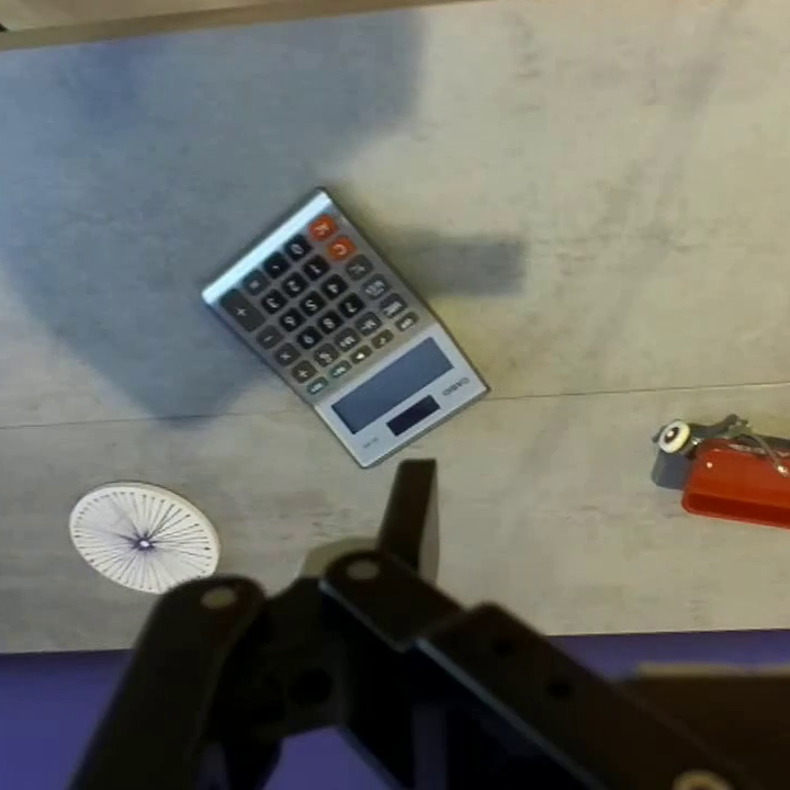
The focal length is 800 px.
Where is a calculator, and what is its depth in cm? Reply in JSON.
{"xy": [309, 297], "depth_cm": 44.9}
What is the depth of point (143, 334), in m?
0.483
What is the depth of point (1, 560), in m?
0.602
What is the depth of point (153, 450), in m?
0.535
